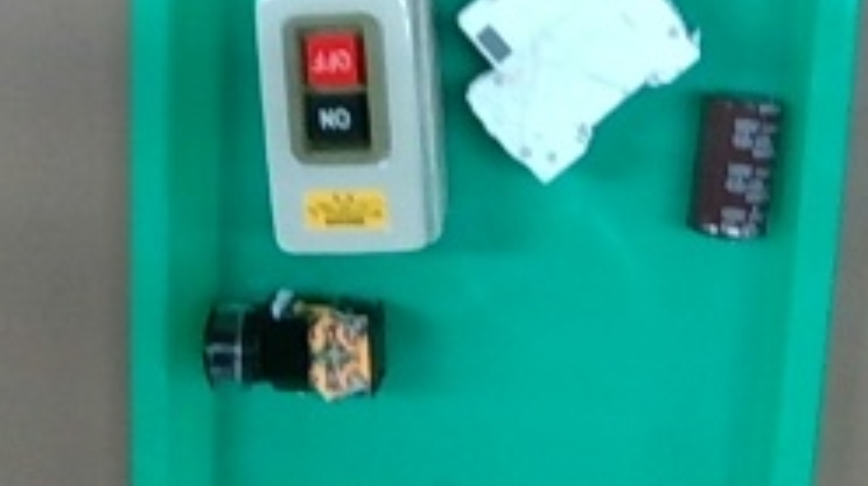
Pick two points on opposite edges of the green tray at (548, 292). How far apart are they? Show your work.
Actual size ≈ 26.2 cm
Edges: (133, 264), (831, 312)
Size in the image = √((831 - 133)² + (312 - 264)²) = 700 px
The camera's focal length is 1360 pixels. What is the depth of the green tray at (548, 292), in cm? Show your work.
Distance from the camera = focal length · actual size / size in the image = 1360 · 26.2 / 700 = 50.9 cm
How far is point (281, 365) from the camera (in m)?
0.519
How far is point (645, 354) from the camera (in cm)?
53.0
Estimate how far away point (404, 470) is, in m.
0.553
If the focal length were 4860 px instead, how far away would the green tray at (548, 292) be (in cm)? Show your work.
Distance from the camera = focal length · actual size / size in the image = 4860 · 26.2 / 700 = 181.9 cm
